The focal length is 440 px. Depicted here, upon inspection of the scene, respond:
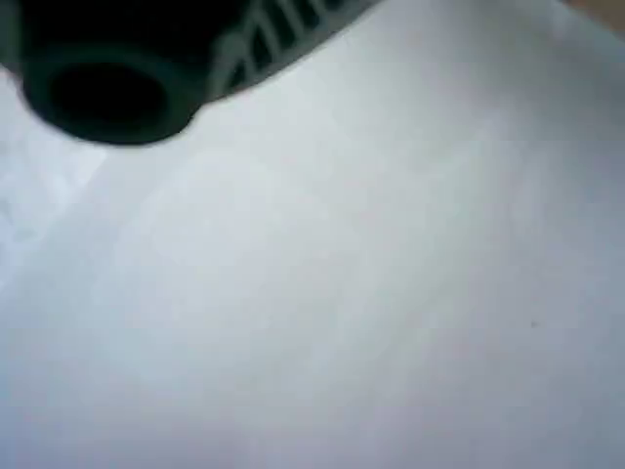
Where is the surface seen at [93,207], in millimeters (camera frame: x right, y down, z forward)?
(-119, -14, 228)

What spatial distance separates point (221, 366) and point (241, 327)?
0.026 meters

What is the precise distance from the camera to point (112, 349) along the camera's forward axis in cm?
24.3

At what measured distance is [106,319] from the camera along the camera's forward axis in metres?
0.239

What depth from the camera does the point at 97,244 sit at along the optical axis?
0.231 m

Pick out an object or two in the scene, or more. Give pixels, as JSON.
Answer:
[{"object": "black sleeve", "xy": [108, 93]}]

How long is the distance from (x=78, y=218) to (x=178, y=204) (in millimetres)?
51

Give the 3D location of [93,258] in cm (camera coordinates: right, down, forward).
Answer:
(-12.1, 1.2, 23.2)

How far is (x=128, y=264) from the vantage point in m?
0.234

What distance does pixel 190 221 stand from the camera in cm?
23.3

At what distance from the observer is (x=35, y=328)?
237 mm

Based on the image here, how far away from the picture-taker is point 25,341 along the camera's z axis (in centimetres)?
23.8

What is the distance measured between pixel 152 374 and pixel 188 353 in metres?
0.024

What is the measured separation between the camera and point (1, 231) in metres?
0.228

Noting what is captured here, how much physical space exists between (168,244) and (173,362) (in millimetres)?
68
